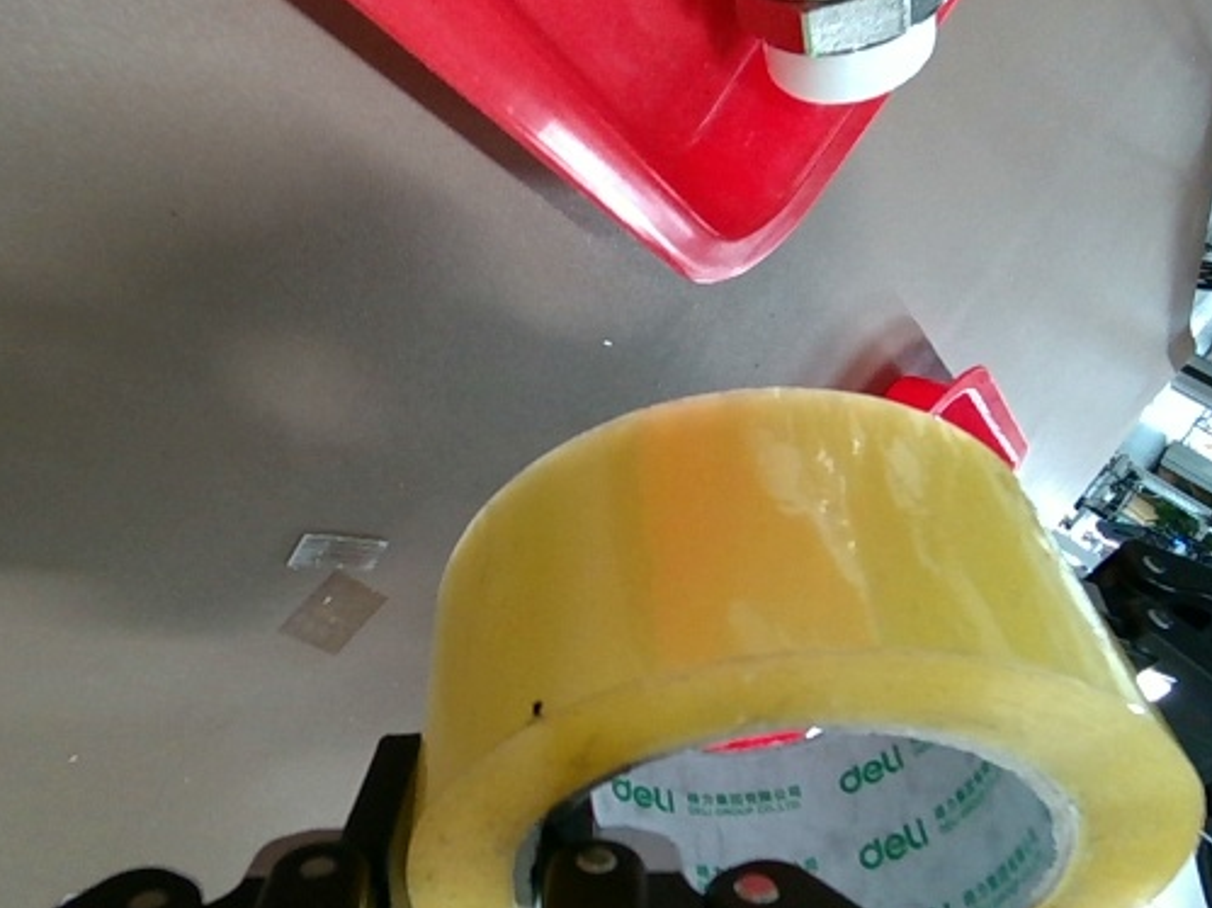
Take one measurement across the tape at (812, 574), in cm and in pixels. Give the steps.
True size ≈ 8.7 cm
Edge pixels: (430, 697), (1135, 686)
Size in pixels = √((1135 − 430)² + (697 − 686)²) = 705 px
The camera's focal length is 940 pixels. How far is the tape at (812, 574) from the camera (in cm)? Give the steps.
Depth = focal length × true size / size in pixels = 940 × 8.7 / 705 = 11.6 cm
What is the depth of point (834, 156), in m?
0.248
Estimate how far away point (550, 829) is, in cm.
12.9
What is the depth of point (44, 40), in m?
0.142
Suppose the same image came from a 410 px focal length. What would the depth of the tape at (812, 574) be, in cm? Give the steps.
Depth = focal length × true size / size in pixels = 410 × 8.7 / 705 = 5.1 cm
